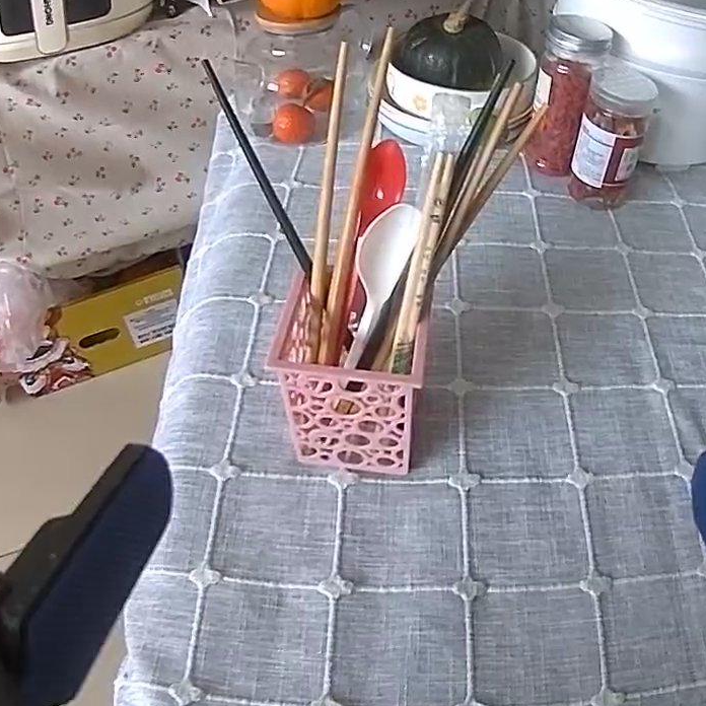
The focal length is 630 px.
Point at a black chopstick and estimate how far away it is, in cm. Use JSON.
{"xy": [284, 225], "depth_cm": 33.0}
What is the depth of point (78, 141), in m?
0.609
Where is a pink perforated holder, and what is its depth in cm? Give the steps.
Pixel: (346, 417)
Opposite edges: (266, 363), (420, 388)
Apparent size = √((420 − 266)² + (388 − 363)²) = 156 px
True size ≈ 7.5 cm
Depth = focal length × true size ÷ apparent size = 630 × 7.5 ÷ 156 = 30.3 cm
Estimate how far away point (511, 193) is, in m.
0.557
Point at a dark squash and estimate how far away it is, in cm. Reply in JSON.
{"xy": [453, 51], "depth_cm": 55.7}
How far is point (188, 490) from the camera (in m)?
0.337
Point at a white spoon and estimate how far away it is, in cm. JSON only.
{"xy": [385, 248], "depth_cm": 32.0}
